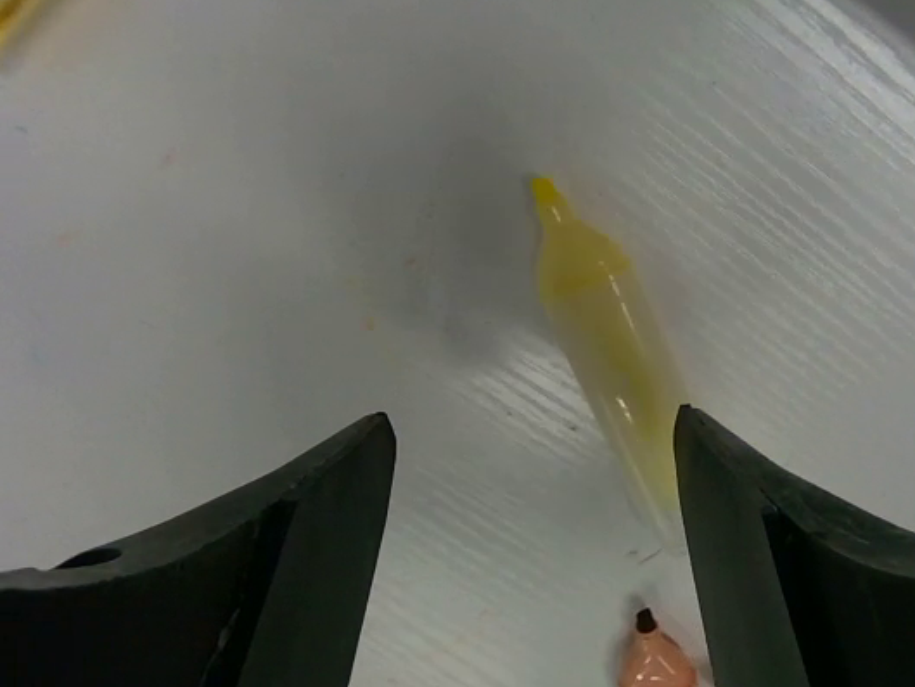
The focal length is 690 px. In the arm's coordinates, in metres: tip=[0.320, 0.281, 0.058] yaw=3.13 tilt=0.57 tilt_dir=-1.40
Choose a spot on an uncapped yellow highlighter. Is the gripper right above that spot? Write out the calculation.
Uncapped yellow highlighter: at (602, 322)
Going straight down, the gripper lands at: (551, 370)
Offset right in the picture ≈ 0.014 m
Offset up in the picture ≈ 0.017 m
Picture right, in the arm's axes = (cos(yaw), sin(yaw)) = (cos(3.13), sin(3.13)) = (-1.000, 0.012)
Picture up, in the arm's axes = (-sin(yaw), cos(yaw)) = (-0.012, -1.000)
Move = offset right * picture right + offset up * picture up = 0.014 * (-1.000, 0.012) + 0.017 * (-0.012, -1.000) = (-0.014, -0.017) m
New position = tip + move = (0.320, 0.281) + (-0.014, -0.017) = (0.306, 0.264) m
Distance to move = sqrt((-0.014)^2 + (-0.017)^2) = 0.022 m
Lined up (within 0.02 m)? 0.022 >= 0.02, so no
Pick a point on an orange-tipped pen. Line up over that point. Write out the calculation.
Orange-tipped pen: at (654, 663)
Going straight down, the gripper lands at: (551, 370)
Offset right in the picture ≈ 0.030 m
Offset up in the picture ≈ -0.090 m
Picture right, in the arm's axes = (cos(yaw), sin(yaw)) = (cos(3.13), sin(3.13)) = (-1.000, 0.012)
Picture up, in the arm's axes = (-sin(yaw), cos(yaw)) = (-0.012, -1.000)
Move = offset right * picture right + offset up * picture up = 0.030 * (-1.000, 0.012) + (-0.090) * (-0.012, -1.000) = (-0.029, 0.090) m
New position = tip + move = (0.320, 0.281) + (-0.029, 0.090) = (0.291, 0.371) m
Distance to move = sqrt((-0.029)^2 + 0.090^2) = 0.095 m
Lined up before the move (within 0.02 m)? 0.095 >= 0.02, so no
